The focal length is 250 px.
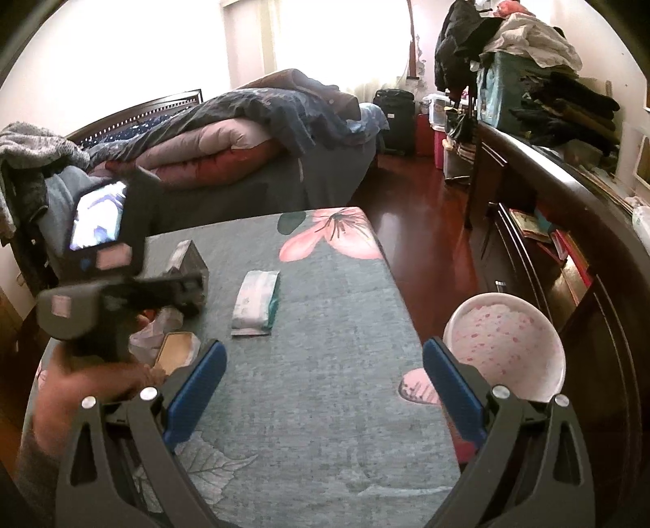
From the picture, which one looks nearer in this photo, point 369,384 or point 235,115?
point 369,384

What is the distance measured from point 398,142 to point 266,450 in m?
2.821

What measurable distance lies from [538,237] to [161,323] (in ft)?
3.052

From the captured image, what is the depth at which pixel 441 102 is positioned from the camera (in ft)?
5.552

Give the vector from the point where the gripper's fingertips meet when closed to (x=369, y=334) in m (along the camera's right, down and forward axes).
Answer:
(0.040, 0.025, 0.099)

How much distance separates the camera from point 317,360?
0.694ft

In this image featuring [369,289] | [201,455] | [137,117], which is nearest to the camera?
[201,455]

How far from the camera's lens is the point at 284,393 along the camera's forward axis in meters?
0.188

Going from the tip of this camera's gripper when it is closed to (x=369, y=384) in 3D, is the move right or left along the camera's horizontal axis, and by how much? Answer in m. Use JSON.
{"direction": "right", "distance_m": 0.035}

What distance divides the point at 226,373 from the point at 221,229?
0.282 meters

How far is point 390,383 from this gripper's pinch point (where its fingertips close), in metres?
0.097

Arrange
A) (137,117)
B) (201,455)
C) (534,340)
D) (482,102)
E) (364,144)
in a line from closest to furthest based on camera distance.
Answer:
(201,455) → (534,340) → (482,102) → (364,144) → (137,117)

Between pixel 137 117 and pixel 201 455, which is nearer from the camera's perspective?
pixel 201 455

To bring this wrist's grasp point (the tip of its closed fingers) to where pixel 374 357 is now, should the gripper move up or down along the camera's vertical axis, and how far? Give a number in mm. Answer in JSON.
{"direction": "down", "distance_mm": 41}

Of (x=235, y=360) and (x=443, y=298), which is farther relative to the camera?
(x=443, y=298)

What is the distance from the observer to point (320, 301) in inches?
10.48

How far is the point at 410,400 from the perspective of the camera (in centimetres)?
17.3

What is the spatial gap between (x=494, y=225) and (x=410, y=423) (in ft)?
2.992

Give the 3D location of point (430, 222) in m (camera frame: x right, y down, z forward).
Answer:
(0.640, -0.292, 1.428)

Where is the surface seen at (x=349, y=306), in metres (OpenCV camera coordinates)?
(0.025, 0.038, 0.259)

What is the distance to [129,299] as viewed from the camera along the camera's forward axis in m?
0.113

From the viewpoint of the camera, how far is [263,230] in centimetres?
39.5

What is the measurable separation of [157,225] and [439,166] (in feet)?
7.690

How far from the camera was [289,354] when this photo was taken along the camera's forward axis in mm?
218

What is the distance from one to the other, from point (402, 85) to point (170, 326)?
3.115 meters

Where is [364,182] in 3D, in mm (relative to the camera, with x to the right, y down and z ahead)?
(312, -712, 1928)

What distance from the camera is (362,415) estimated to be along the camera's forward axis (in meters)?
0.169
